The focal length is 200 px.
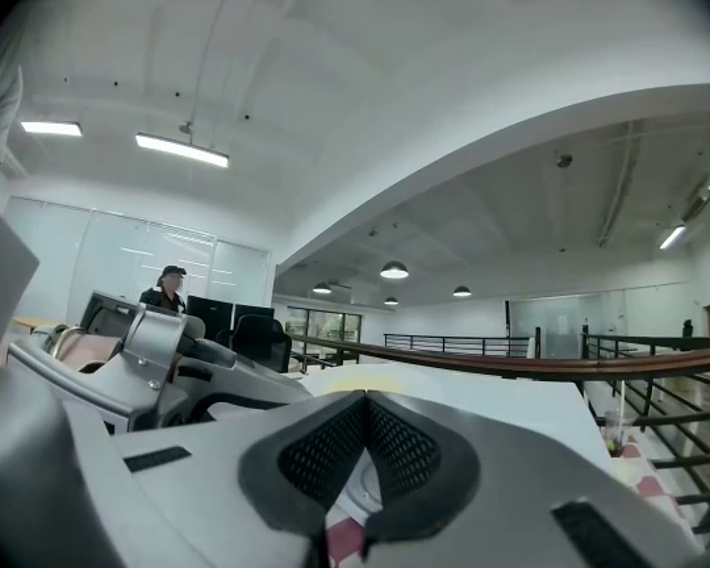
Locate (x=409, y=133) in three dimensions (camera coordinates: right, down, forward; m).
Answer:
(0.424, -1.244, 1.392)

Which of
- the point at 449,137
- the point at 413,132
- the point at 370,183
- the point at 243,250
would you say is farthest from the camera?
the point at 243,250

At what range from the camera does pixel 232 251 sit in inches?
122.26

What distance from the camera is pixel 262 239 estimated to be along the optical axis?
3.360 meters

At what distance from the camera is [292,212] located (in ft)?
11.527

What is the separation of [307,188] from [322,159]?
53.7cm

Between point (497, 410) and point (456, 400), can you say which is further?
point (456, 400)

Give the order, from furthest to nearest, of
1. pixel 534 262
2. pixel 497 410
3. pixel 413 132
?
pixel 534 262, pixel 413 132, pixel 497 410

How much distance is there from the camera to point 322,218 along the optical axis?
234.4 cm

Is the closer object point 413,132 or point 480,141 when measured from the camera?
point 480,141

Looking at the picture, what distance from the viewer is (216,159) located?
75.21 inches

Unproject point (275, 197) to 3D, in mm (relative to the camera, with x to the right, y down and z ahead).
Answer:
(-1509, -1633, 3527)

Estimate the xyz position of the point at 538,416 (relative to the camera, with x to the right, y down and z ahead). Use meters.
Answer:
(0.198, 0.142, 0.137)

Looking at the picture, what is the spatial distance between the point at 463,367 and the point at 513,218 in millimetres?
3987

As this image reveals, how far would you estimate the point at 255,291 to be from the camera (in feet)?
10.811

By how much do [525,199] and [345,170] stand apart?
309.6cm

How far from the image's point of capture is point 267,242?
340.7cm

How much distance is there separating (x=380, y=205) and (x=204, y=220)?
117.25 inches

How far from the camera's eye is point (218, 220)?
9.744ft

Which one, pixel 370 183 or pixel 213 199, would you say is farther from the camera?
pixel 213 199

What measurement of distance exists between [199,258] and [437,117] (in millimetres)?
3533

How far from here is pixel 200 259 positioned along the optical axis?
276.0cm

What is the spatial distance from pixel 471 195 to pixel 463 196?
0.138 meters
